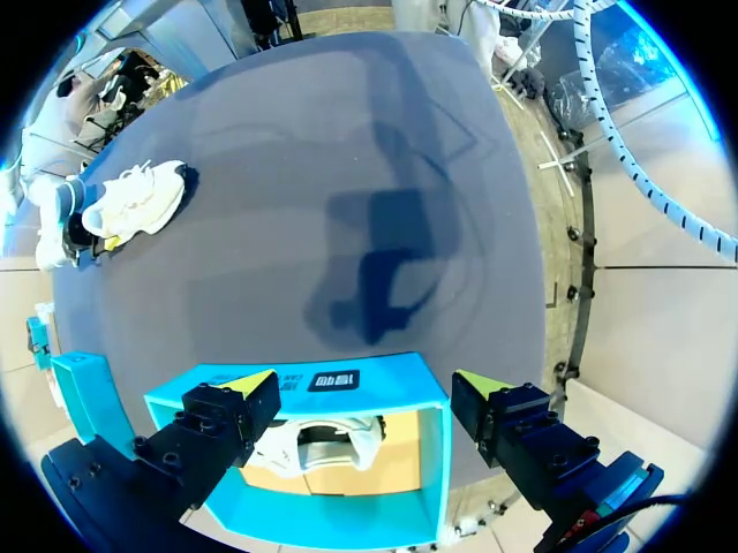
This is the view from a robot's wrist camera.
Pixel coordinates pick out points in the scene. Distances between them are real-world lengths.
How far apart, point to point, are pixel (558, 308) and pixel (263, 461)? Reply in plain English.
Around 155.0 cm.
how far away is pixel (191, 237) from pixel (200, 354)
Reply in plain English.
I get 19.7 cm.
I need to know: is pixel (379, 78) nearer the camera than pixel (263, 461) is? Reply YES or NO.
NO
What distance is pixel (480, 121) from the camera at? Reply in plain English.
Close to 32.3 cm.
